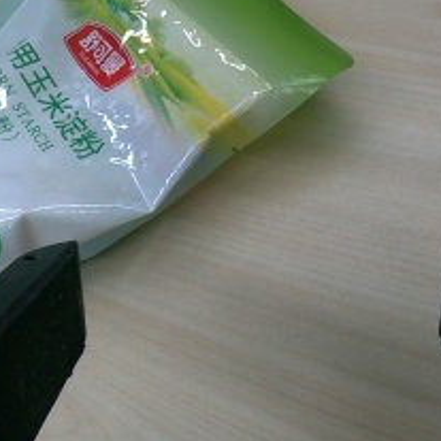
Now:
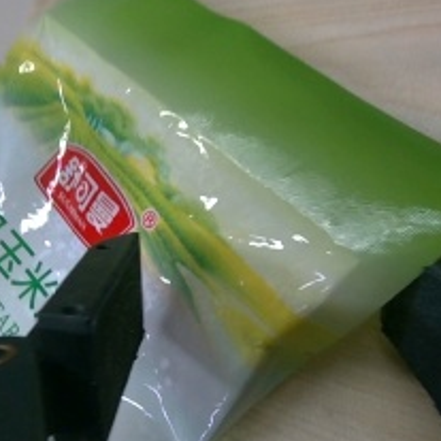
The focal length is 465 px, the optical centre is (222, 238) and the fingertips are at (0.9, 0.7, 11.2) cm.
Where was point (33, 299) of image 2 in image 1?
[53, 113]
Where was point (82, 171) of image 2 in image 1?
[100, 39]
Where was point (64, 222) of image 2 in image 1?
[82, 71]
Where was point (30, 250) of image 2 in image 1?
[54, 83]
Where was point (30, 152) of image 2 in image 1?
[62, 21]
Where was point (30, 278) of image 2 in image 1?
[52, 100]
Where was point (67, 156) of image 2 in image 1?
[89, 29]
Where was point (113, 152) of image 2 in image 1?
[127, 26]
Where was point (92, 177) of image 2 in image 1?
[108, 42]
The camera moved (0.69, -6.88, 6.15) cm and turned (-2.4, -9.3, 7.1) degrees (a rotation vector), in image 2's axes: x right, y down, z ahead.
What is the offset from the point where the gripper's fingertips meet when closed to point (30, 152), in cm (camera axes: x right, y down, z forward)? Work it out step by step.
In image 1: (62, 21)
Lens distortion: small
Without the rotation = (62, 21) rotated by (2.4, 9.3, -7.1) degrees = (115, 24)
Disparity in y = 24 − 152 = -128 px
Pixels from centre = 24 − 238 = -214 px
Depth = (focal length × move down − pixels from centre × move ahead) ÷ disparity = (465 × (-6.88) − (-214) × 6.15) ÷ (-128) = (-3199.2 − (-1316.1)) ÷ (-128) = -1883.1 ÷ (-128) = 14.7 cm
Right of the camera = (x − centre x) × depth ÷ focal length = (30 − 222) × 14.7 ÷ 465 = -6.1 cm
Down from the camera = (y − centre y) × depth ÷ focal length = (152 − 238) × 14.7 ÷ 465 = -2.7 cm
Offset = (right, down, depth) − fingertips = (-6.1, -2.7, 14.7) − (0.9, 0.7, 11.2) = (-7.0, -3.4, 3.5) cm
Between the fingers? no
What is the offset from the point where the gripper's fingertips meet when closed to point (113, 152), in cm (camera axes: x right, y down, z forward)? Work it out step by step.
In image 1: (127, 26)
Lens distortion: small
Without the rotation = (127, 26) rotated by (2.4, 9.3, -7.1) degrees = (176, 16)
Disparity in y = 16 − 152 = -136 px
Pixels from centre = 16 − 238 = -222 px
Depth = (focal length × move down − pixels from centre × move ahead) ÷ disparity = (465 × (-6.88) − (-222) × 6.15) ÷ (-136) = (-3199.2 − (-1365.3)) ÷ (-136) = -1833.9 ÷ (-136) = 13.5 cm
Right of the camera = (x − centre x) × depth ÷ focal length = (113 − 222) × 13.5 ÷ 465 = -3.2 cm
Down from the camera = (y − centre y) × depth ÷ focal length = (152 − 238) × 13.5 ÷ 465 = -2.5 cm
Offset = (right, down, depth) − fingertips = (-3.2, -2.5, 13.5) − (0.9, 0.7, 11.2) = (-4.1, -3.2, 2.3) cm
Between the fingers? no
